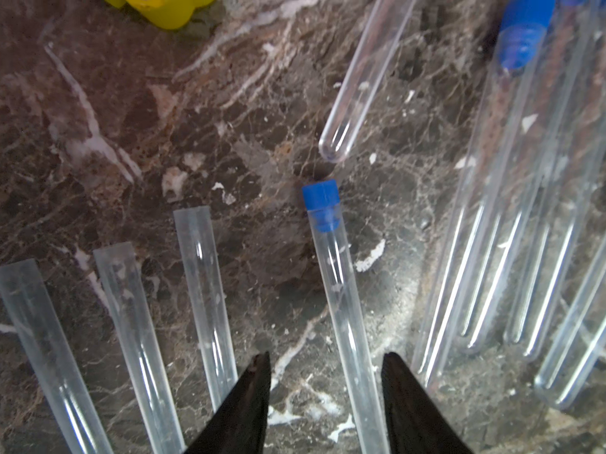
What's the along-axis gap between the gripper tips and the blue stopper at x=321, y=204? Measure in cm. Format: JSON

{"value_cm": 4}

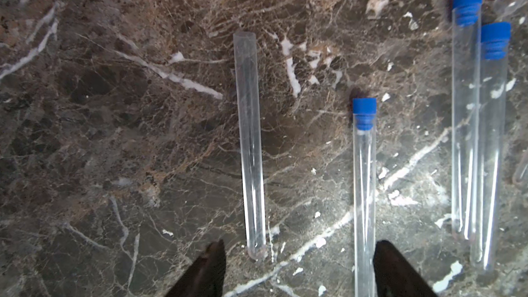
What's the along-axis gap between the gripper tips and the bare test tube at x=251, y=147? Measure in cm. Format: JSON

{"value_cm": 8}

